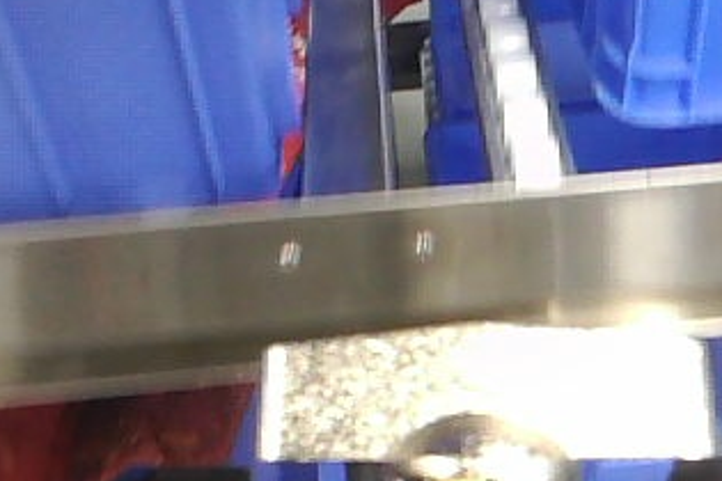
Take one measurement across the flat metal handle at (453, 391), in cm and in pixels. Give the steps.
Physical span ≈ 5.6 cm
Opposite edges: (262, 391), (704, 391)
Apparent span = 704 - 262 = 442 px
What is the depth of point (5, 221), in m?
0.480
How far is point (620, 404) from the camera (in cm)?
13.8
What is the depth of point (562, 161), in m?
0.528
